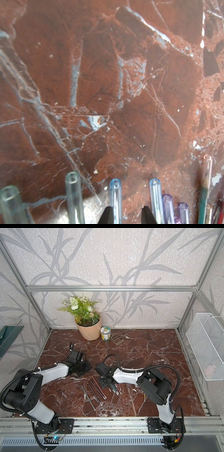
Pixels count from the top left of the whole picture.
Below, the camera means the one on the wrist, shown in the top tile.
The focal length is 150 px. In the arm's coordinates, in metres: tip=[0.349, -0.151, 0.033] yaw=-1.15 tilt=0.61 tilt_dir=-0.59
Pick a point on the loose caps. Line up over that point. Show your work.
Loose caps: at (75, 211)
Going straight down, the gripper lands at: (114, 198)
Gap right in the picture ≈ -0.028 m
Gap up in the picture ≈ -0.002 m
Picture right, in the arm's axes = (cos(yaw), sin(yaw)) = (cos(-1.15), sin(-1.15)) = (0.408, -0.913)
Picture up, in the arm's axes = (-sin(yaw), cos(yaw)) = (0.913, 0.408)
Move = gap right × picture right + gap up × picture up = -0.028 × (0.408, -0.913) + (-0.002) × (0.913, 0.408) = (-0.013, 0.025) m
New position = tip + move = (0.349, -0.151) + (-0.013, 0.025) = (0.336, -0.126) m
Length of the move = √((-0.013)² + 0.025²) = 0.028 m
Lined up to begin with (within 0.02 m)? 0.028 ≥ 0.02, so no
